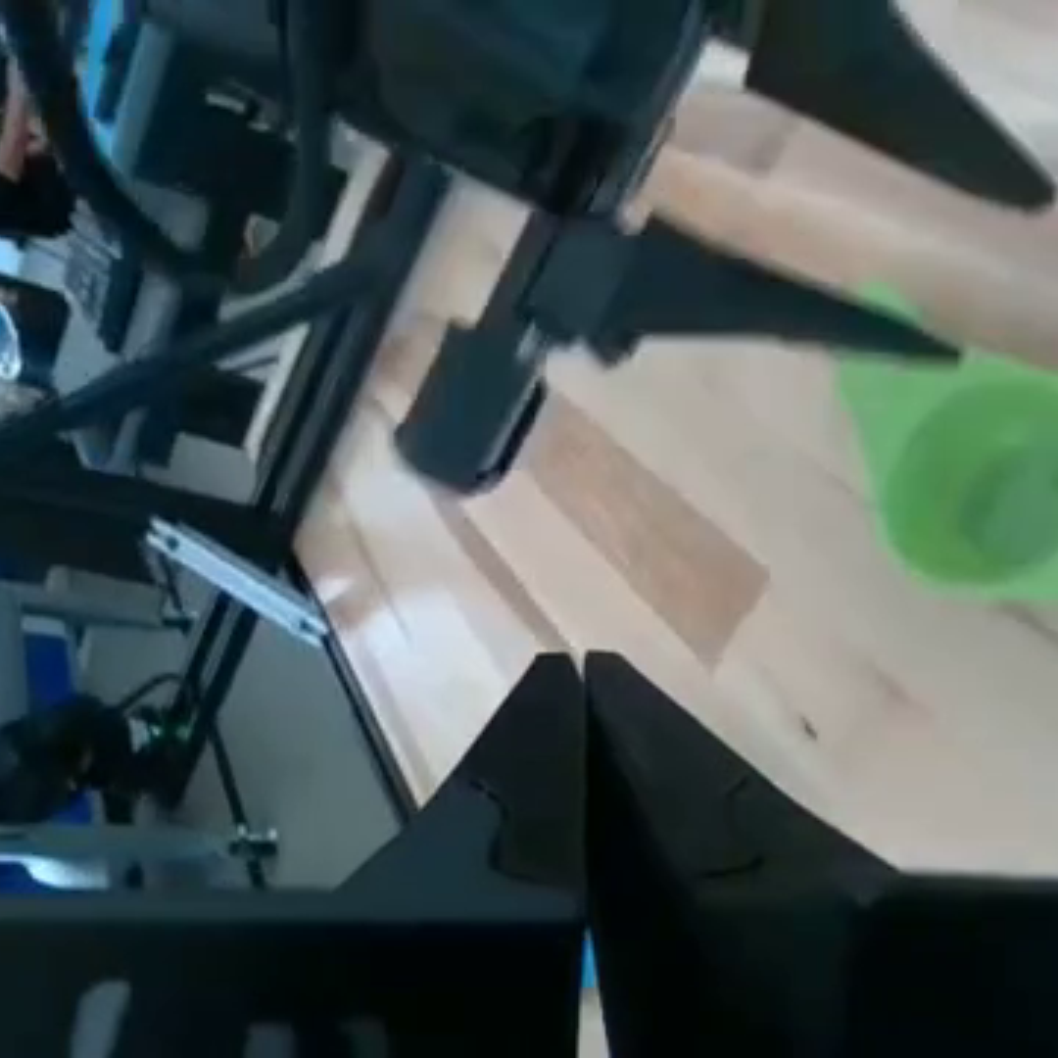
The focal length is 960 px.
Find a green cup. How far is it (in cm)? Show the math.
Position in the image: (983, 436)
Endpoints: (978, 353), (996, 599)
Span in pixels = √((996 - 978)² + (599 - 353)²) = 247 px
Actual span ≈ 7.3 cm
Depth = focal length × actual span / span in pixels = 960 × 7.3 / 247 = 28.4 cm
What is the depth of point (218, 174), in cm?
98.7
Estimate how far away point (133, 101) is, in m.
0.947
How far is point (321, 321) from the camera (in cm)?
72.9
